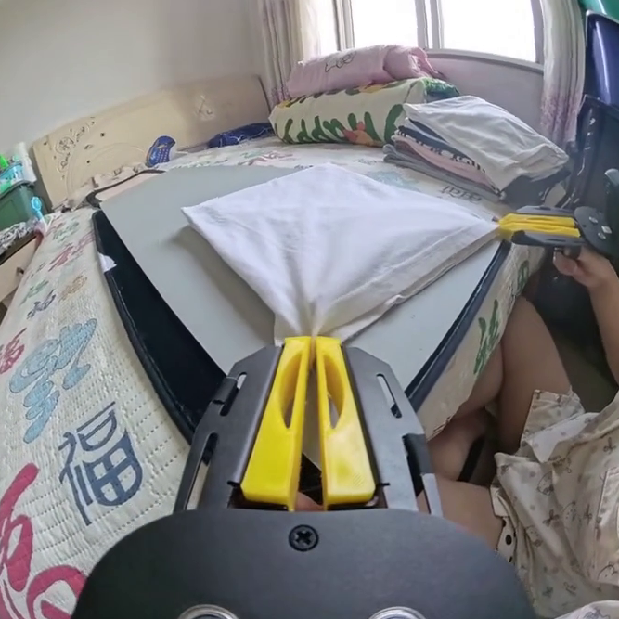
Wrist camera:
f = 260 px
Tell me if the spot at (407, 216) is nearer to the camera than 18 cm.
no
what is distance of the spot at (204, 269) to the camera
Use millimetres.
Looks like 379 mm.
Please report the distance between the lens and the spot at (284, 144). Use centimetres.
Close to 168.1 cm.
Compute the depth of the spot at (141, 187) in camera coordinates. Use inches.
About 47.3 in.
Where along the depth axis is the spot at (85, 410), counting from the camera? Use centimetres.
The camera is 22.3 cm from the spot at (85, 410).
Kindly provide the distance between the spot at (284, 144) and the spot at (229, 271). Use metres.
Looks like 1.742 m.
